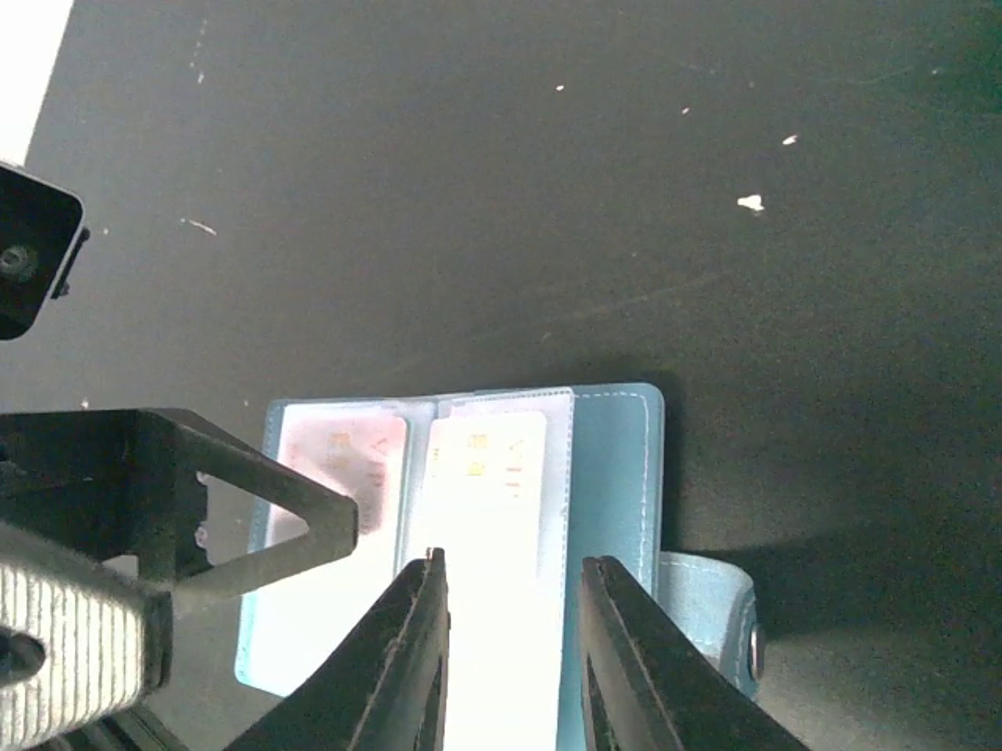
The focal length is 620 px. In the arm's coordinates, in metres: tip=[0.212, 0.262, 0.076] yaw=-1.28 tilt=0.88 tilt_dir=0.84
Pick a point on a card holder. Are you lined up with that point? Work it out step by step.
Card holder: at (614, 471)
Spot straight below the gripper: (657, 573)
Offset right in the picture ≈ -0.007 m
Offset up in the picture ≈ 0.025 m
Picture right, in the arm's axes = (cos(yaw), sin(yaw)) = (cos(-1.28), sin(-1.28)) = (0.287, -0.958)
Picture up, in the arm's axes = (-sin(yaw), cos(yaw)) = (0.958, 0.287)
Move = offset right × picture right + offset up × picture up = -0.007 × (0.287, -0.958) + 0.025 × (0.958, 0.287) = (0.022, 0.014) m
New position = tip + move = (0.212, 0.262) + (0.022, 0.014) = (0.234, 0.276) m
Length of the move = √(0.022² + 0.014²) = 0.026 m
Lined up (within 0.02 m)? 0.026 ≥ 0.02, so no
